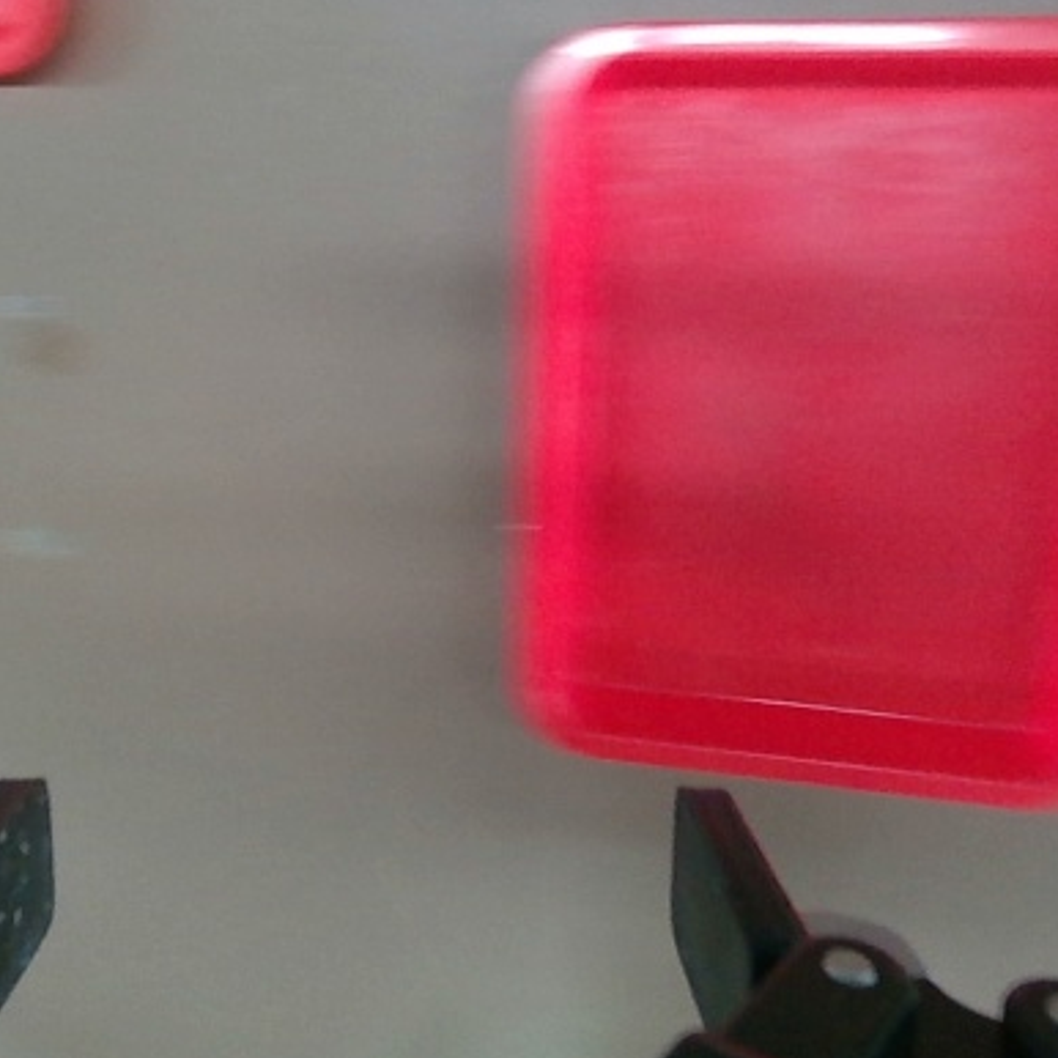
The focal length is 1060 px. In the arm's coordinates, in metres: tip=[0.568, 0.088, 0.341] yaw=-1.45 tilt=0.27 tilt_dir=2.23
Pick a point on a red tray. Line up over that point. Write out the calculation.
Red tray: at (883, 297)
Spot straight below the gripper: (580, 371)
Gap right in the picture ≈ 0.129 m
Gap up in the picture ≈ 0.036 m
Picture right, in the arm's axes = (cos(yaw), sin(yaw)) = (cos(-1.45), sin(-1.45)) = (0.121, -0.993)
Picture up, in the arm's axes = (-sin(yaw), cos(yaw)) = (0.993, 0.121)
Move = gap right × picture right + gap up × picture up = 0.129 × (0.121, -0.993) + 0.036 × (0.993, 0.121) = (0.051, -0.124) m
Target = tip + move = (0.568, 0.088) + (0.051, -0.124) = (0.619, -0.036) m
Distance to move = √(0.051² + (-0.124)²) = 0.134 m
Lined up to begin with (within 0.02 m)? 0.134 ≥ 0.02, so no
